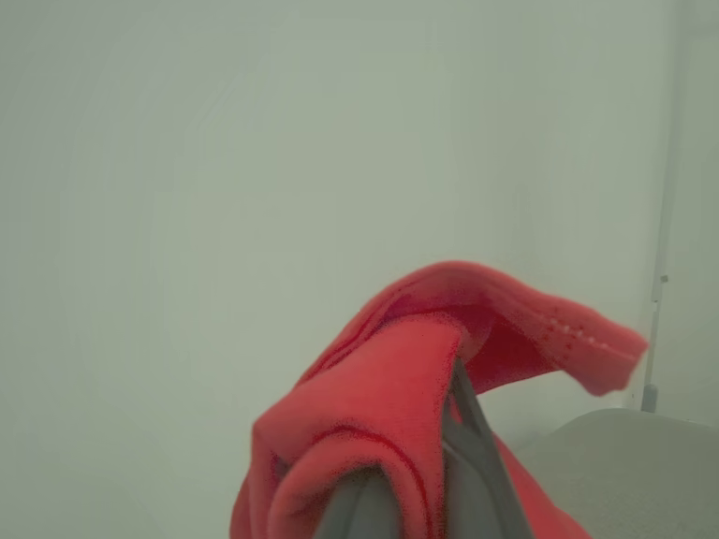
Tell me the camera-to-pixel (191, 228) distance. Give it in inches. 16.0 in
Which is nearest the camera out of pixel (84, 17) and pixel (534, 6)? Pixel (84, 17)
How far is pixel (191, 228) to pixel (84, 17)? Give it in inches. 6.2 in
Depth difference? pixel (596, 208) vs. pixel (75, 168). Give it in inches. 14.4 in
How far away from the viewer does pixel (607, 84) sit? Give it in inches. 27.3 in
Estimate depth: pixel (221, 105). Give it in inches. 16.0 in
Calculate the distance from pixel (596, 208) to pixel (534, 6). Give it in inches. 12.2 in
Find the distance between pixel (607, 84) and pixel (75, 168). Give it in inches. 27.5 in
